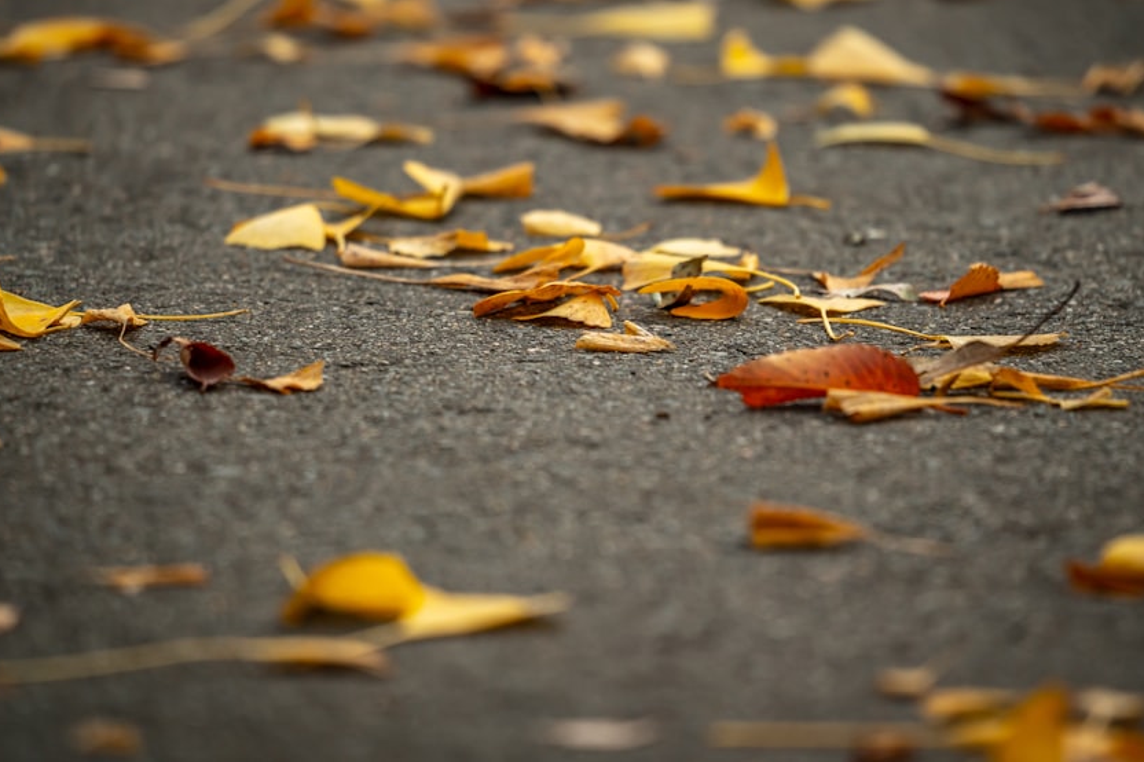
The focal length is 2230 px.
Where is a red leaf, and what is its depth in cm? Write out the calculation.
Position in the image: (818, 374)
Edge pixels: (714, 381), (912, 367)
Size in pixels = √((912 − 714)² + (381 − 367)²) = 198 px
Actual size ≈ 6.0 cm
Depth = focal length × actual size ÷ size in pixels = 2230 × 6.0 ÷ 198 = 67.6 cm
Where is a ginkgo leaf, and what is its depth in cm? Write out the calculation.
Position in the image: (627, 22)
Edge pixels: (506, 25), (715, 17)
Size in pixels = √((715 − 506)² + (25 − 17)²) = 209 px
Actual size ≈ 9.9 cm
Depth = focal length × actual size ÷ size in pixels = 2230 × 9.9 ÷ 209 = 105.6 cm
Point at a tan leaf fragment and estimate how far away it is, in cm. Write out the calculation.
Position in the image: (151, 577)
Edge pixels: (94, 578), (211, 575)
Size in pixels = √((211 − 94)² + (578 − 575)²) = 117 px
Actual size ≈ 3.1 cm
Depth = focal length × actual size ÷ size in pixels = 2230 × 3.1 ÷ 117 = 59.1 cm
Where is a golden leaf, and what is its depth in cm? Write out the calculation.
Position in the image: (864, 61)
Edge pixels: (813, 50), (932, 76)
Size in pixels = √((932 − 813)² + (76 − 50)²) = 122 px
Actual size ≈ 5.4 cm
Depth = focal length × actual size ÷ size in pixels = 2230 × 5.4 ÷ 122 = 98.7 cm
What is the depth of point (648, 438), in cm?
65.7
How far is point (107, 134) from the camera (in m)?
0.893
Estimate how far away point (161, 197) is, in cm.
83.2
